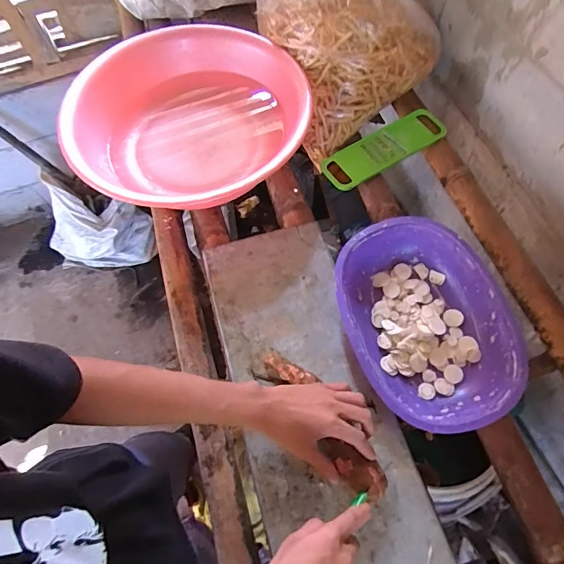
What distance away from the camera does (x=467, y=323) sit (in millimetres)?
628

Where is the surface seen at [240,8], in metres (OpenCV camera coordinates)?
(-0.099, -0.650, 0.962)

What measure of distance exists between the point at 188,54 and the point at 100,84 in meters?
0.177

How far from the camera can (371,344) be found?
636 mm

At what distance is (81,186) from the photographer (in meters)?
1.494

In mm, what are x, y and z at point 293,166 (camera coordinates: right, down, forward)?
(32, -319, 1138)

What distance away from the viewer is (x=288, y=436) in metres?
0.517

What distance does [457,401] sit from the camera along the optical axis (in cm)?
59.2

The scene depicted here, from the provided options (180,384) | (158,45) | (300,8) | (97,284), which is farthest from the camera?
(97,284)

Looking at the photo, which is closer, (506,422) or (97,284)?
(506,422)

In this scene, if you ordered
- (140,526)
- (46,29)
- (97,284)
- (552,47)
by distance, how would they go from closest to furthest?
(140,526) < (552,47) < (46,29) < (97,284)

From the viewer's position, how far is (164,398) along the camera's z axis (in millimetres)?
466

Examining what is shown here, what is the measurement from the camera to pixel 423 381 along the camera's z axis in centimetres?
61.8

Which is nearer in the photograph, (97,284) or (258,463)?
(258,463)

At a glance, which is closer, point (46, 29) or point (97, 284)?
point (46, 29)

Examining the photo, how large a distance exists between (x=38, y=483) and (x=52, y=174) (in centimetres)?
135.8

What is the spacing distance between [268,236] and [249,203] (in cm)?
41.8

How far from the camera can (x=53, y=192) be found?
147.0 cm

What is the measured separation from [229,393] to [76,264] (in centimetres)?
142.9

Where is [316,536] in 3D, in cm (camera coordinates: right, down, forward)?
(3.4, 25.2, 44.0)

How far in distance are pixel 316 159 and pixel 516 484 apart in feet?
2.002

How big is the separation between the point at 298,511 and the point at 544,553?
305 mm

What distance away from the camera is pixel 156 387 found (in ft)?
1.523
